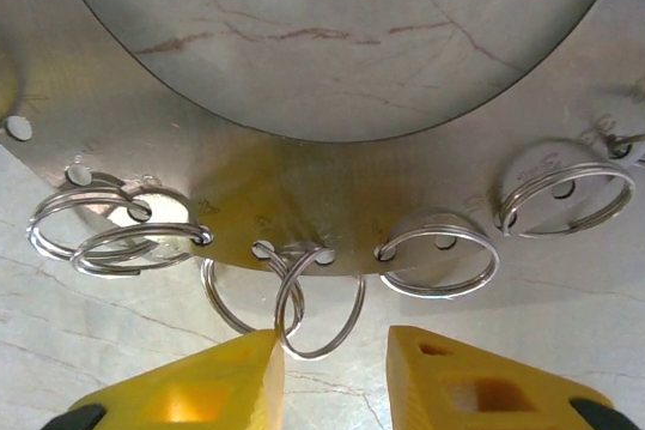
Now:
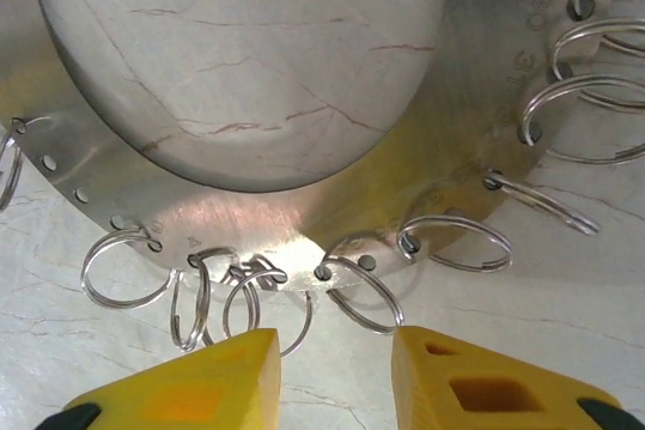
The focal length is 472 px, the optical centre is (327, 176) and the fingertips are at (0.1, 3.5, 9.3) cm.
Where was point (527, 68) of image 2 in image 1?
out of view
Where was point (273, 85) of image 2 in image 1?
out of view
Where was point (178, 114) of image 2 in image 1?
[229, 3]
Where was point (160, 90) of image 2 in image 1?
out of view
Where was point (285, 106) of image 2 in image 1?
[393, 13]
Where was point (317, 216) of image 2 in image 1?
[401, 179]
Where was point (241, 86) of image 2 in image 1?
out of view
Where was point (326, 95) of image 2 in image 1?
[452, 6]
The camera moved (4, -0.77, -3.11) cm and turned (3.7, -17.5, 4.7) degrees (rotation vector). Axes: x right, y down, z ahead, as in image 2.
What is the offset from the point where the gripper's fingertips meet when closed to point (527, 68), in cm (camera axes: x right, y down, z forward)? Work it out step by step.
Match in image 1: out of view, so can't triangulate
Depth by eye ≈ 8.6 cm
Right of the camera = (x - centre x) * depth / focal length = (527 - 327) * 8.6 / 472 = 3.6 cm
Down from the camera = (y - centre y) * depth / focal length = (68 - 176) * 8.6 / 472 = -2.0 cm
Offset = (right, down, depth) - fingertips = (3.6, -2.0, 8.6) - (0.1, 3.5, 9.3) = (3.5, -5.5, -0.7) cm
Between the fingers? no
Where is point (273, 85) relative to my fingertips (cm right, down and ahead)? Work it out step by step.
Match in image 1: out of view, so can't triangulate
Depth by eye ≈ 10.0 cm
Right of the camera = (x - centre x) * depth / focal length = (273 - 327) * 10.0 / 472 = -1.1 cm
Down from the camera = (y - centre y) * depth / focal length = (85 - 176) * 10.0 / 472 = -1.9 cm
Offset = (right, down, depth) - fingertips = (-1.1, -1.9, 10.0) - (0.1, 3.5, 9.3) = (-1.2, -5.4, 0.7) cm
Between the fingers? no
